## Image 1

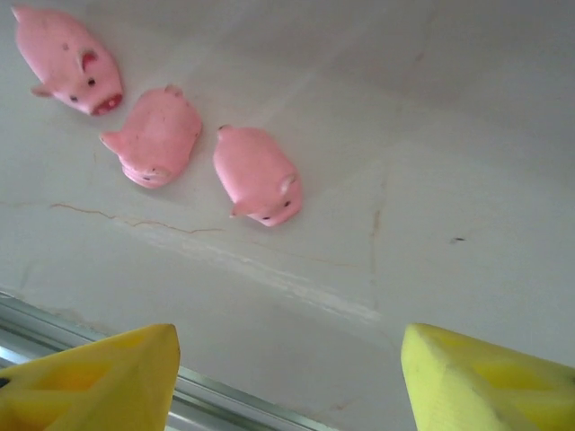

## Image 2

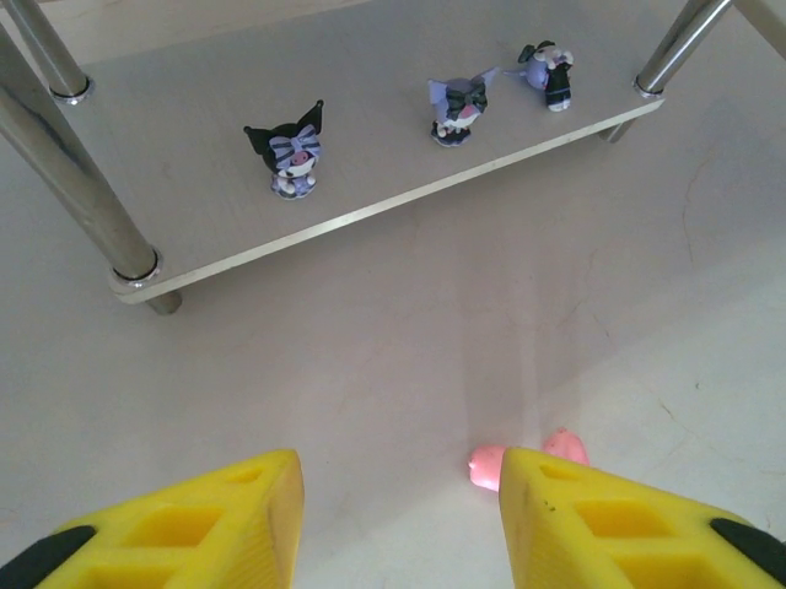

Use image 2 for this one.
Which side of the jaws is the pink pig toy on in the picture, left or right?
right
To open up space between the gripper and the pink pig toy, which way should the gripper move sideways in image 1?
right
